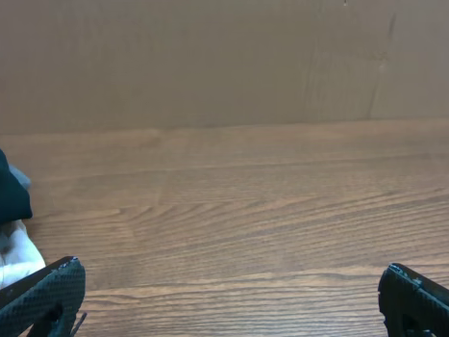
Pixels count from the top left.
In the approach direction, what's the distance between the fingertips and the cloth at pixel [4, 269]? Round it. Write numbers in words. -> Five inches.
How far does the cloth at pixel [4, 269] sit to either side of the jaws? Round it. Write numbers in words. -> Eight inches to the left.
